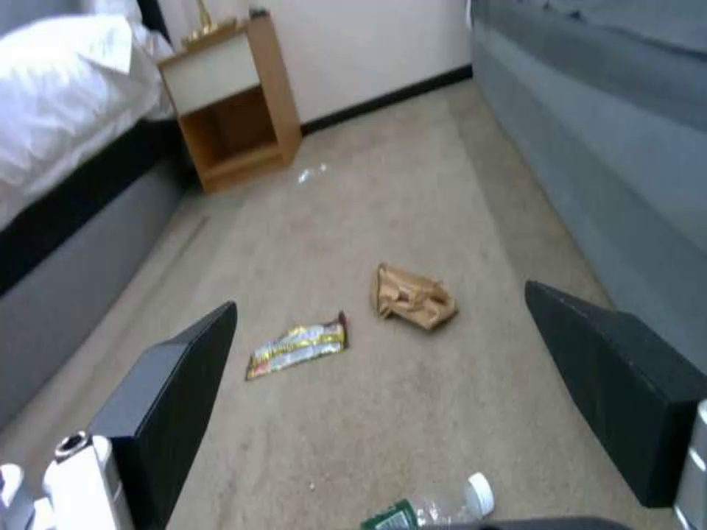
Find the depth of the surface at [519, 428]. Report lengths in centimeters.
Roughly 46.4 centimeters from the viewpoint.
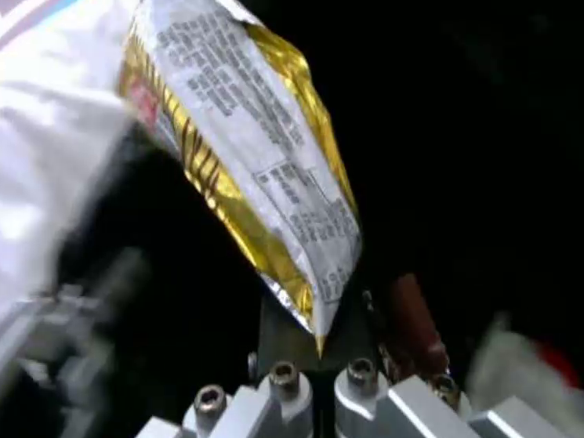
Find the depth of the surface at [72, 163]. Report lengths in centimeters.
Roughly 43.7 centimeters from the viewpoint.
